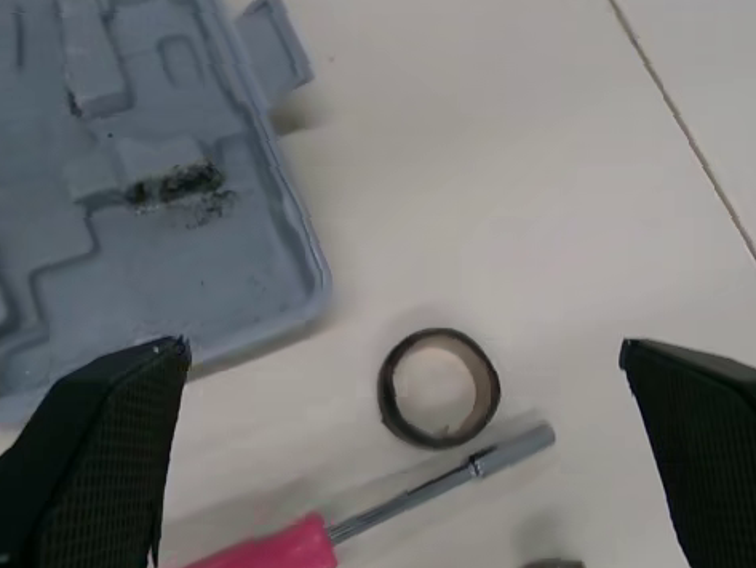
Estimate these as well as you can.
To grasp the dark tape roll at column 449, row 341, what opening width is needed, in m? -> Maybe 0.041 metres.
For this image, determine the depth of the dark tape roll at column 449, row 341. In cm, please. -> About 22.9 centimetres.
